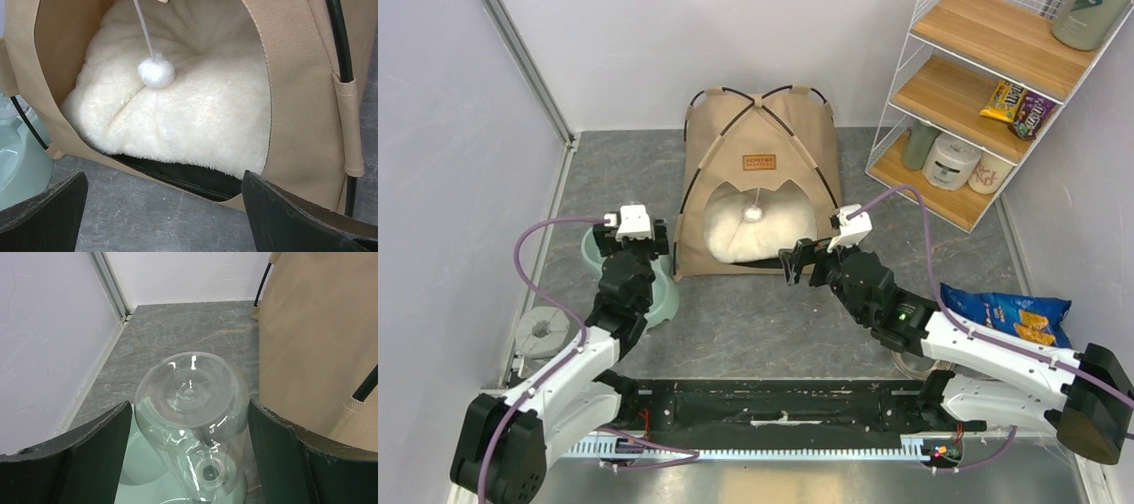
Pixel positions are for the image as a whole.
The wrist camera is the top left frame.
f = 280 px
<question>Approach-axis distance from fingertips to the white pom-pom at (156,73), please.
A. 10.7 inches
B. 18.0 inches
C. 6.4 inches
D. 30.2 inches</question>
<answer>C. 6.4 inches</answer>
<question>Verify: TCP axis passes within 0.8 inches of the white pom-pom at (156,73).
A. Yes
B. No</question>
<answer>B. No</answer>
